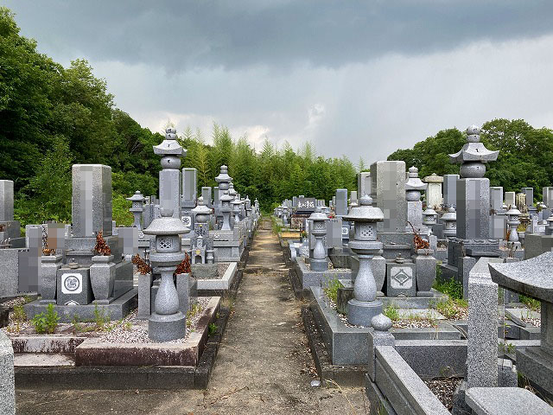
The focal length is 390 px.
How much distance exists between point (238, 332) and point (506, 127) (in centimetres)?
3816

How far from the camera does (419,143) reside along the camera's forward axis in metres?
47.2

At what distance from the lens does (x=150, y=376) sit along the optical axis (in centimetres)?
407

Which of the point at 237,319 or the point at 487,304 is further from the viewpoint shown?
the point at 237,319

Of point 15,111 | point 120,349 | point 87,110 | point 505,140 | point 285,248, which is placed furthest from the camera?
point 505,140

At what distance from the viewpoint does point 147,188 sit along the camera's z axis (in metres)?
33.5

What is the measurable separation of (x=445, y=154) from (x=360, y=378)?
34.1 m

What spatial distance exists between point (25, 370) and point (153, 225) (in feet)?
6.43

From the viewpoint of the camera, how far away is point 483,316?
256 cm

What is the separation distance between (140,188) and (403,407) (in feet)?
107

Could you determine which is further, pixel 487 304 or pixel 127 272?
pixel 127 272

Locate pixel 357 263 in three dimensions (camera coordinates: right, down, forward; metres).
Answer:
(1.17, 0.80, 5.68)

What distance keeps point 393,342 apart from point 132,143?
4303cm

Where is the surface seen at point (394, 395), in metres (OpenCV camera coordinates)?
(0.82, 1.30, 2.72)

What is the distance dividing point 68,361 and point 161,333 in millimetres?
1033

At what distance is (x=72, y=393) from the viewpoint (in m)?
3.98

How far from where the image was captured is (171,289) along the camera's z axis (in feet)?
15.0

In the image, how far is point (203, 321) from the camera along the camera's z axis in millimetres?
5211

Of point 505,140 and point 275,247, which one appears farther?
point 505,140

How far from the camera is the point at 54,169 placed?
16141mm

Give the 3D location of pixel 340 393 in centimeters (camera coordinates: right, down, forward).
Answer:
(65, 190, 401)

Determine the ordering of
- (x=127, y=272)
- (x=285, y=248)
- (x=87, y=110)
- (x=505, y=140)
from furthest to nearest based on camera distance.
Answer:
1. (x=505, y=140)
2. (x=87, y=110)
3. (x=285, y=248)
4. (x=127, y=272)

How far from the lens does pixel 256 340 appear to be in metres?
5.69
